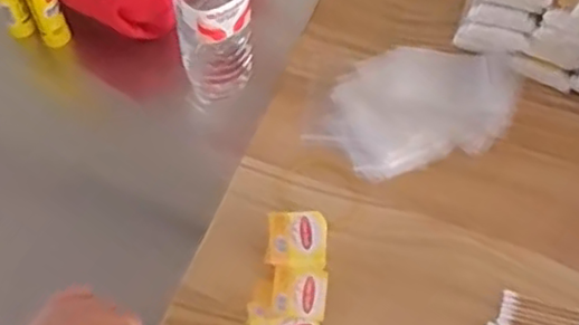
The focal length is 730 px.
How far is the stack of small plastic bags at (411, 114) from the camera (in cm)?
66.9
